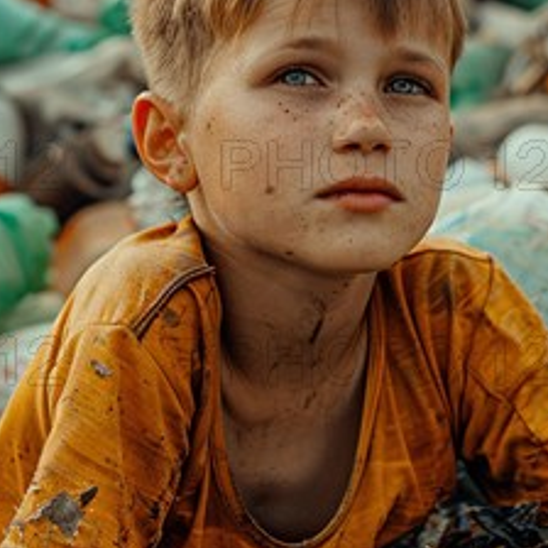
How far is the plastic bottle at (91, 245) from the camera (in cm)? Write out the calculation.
Opposite edges: (48, 285), (131, 208)
Real span: about 20.7 cm
Apparent span = sqrt((131 - 48)^2 + (285 - 208)^2) = 113 px
Focal length: about 1620 px
Depth = focal length * real span / apparent span = 1620 * 20.7 / 113 = 296.8 cm
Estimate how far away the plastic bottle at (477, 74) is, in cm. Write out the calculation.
Opposite edges: (481, 40), (456, 109)
Real span: about 18.0 cm
Apparent span = sqrt((481 - 456)^2 + (109 - 40)^2) = 73 px
Depth = focal length * real span / apparent span = 1620 * 18.0 / 73 = 399.5 cm
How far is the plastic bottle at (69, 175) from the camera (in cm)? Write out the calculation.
Opposite edges: (21, 191), (130, 142)
Real span: about 23.7 cm
Apparent span = sqrt((130 - 21)^2 + (191 - 142)^2) = 120 px
Depth = focal length * real span / apparent span = 1620 * 23.7 / 120 = 319.9 cm
